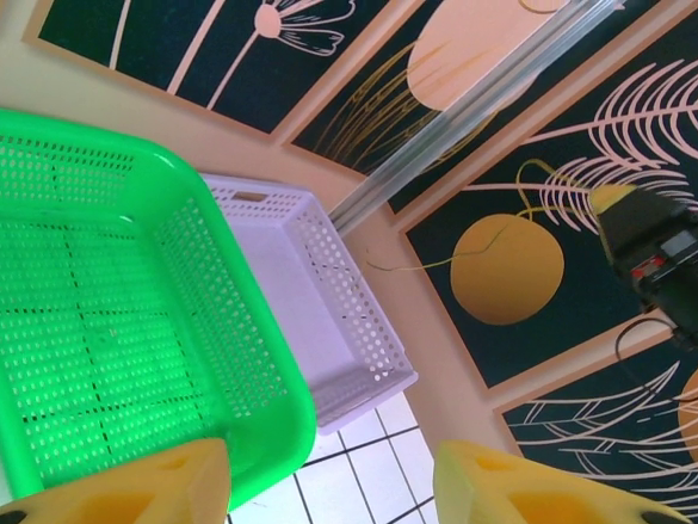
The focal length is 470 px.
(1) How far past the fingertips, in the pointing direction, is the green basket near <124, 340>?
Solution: The green basket: 32.6 centimetres.
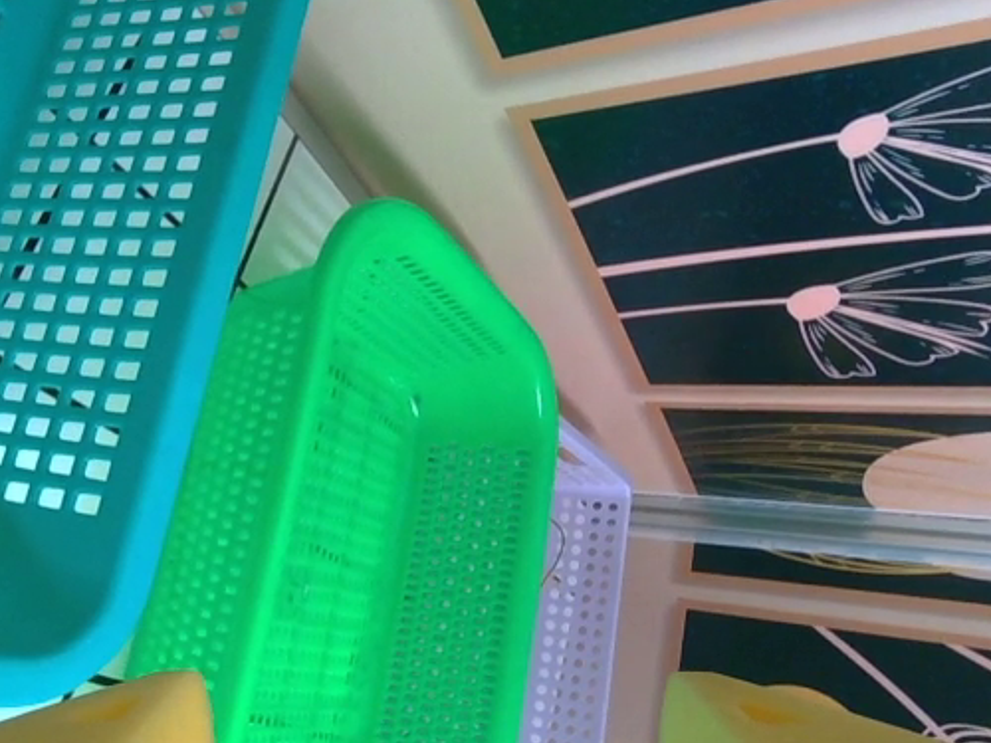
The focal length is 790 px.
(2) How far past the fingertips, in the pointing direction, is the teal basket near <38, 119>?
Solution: The teal basket near <38, 119>: 23.2 centimetres.
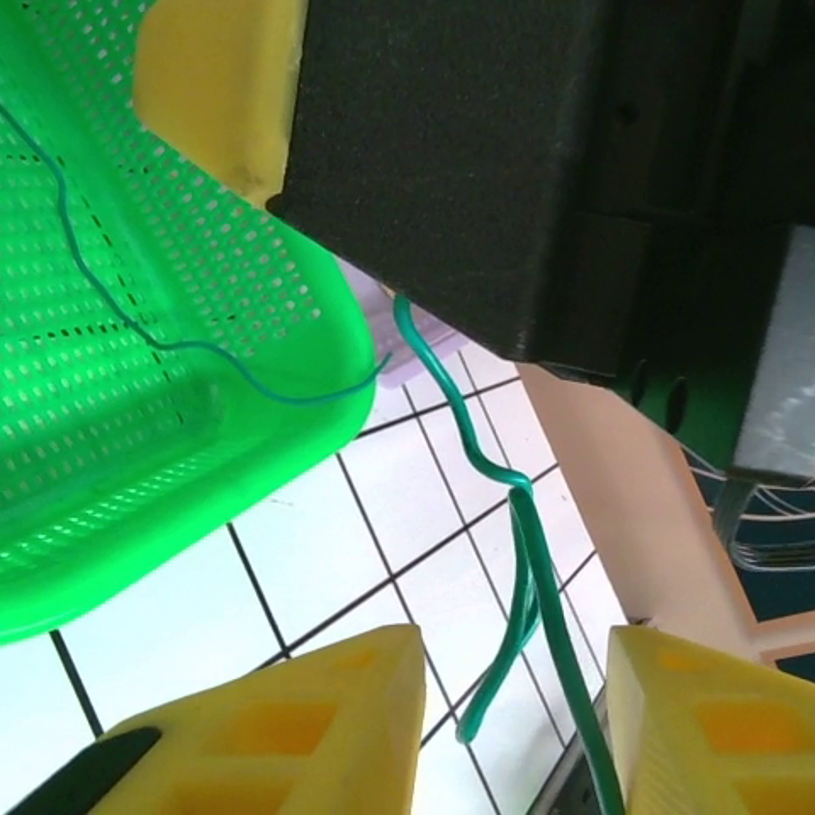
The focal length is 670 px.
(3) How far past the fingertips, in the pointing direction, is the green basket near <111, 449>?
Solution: The green basket: 21.7 centimetres.
